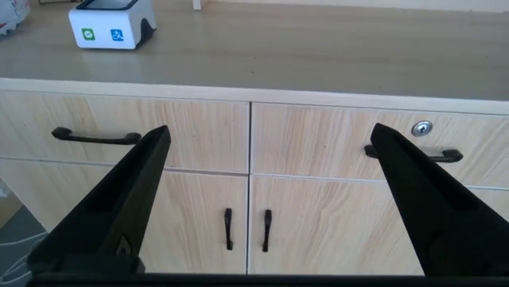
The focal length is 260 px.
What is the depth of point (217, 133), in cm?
33.4
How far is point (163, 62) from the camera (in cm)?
33.2
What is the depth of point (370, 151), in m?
0.346
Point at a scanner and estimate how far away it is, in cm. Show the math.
Position in the image: (111, 23)
Endpoints: (71, 25), (156, 25)
Size in the image = 156 - 71 = 85 px
Actual size ≈ 11.7 cm
Depth = focal length × actual size / size in the image = 260 × 11.7 / 85 = 35.8 cm
